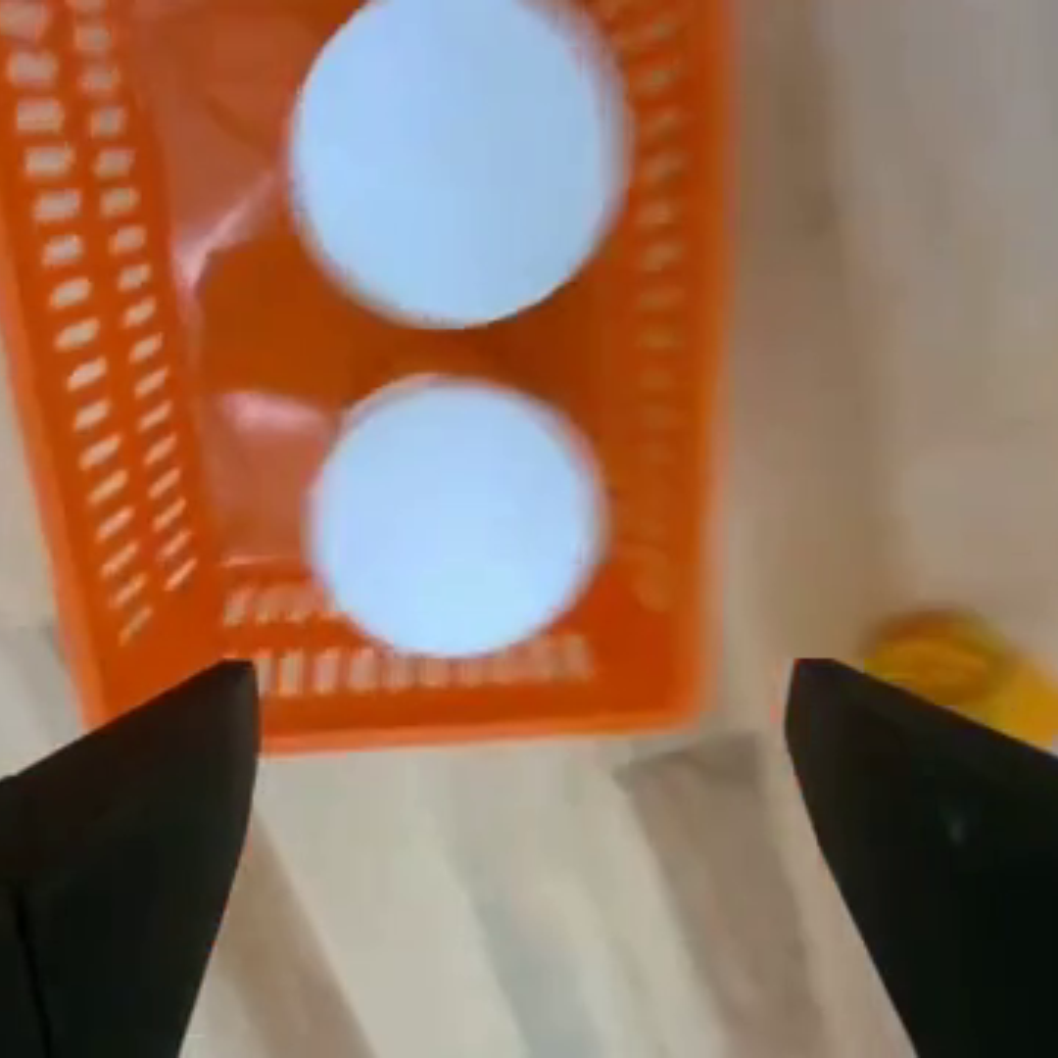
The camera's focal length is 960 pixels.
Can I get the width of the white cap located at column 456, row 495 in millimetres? 46 millimetres
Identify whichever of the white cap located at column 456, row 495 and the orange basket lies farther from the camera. the orange basket
